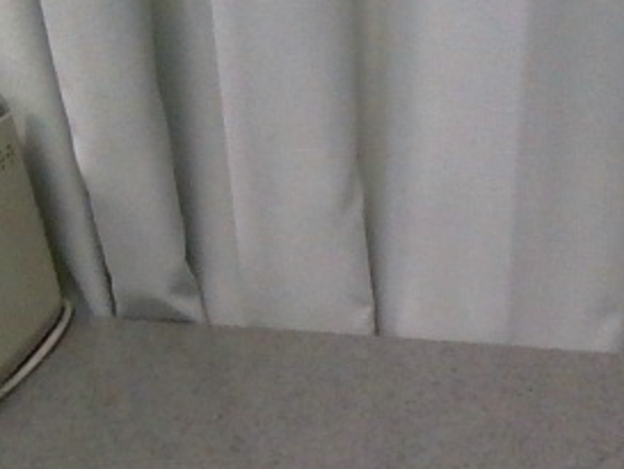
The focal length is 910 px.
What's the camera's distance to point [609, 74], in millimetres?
Looks like 577 millimetres.
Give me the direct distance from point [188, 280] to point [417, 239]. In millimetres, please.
194 millimetres or so.
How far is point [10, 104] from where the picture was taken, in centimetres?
Roughly 71.8 centimetres from the viewpoint.
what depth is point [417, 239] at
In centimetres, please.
Close to 66.1 centimetres.
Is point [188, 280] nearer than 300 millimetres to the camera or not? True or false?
False
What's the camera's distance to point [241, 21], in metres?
0.619 metres, roughly.
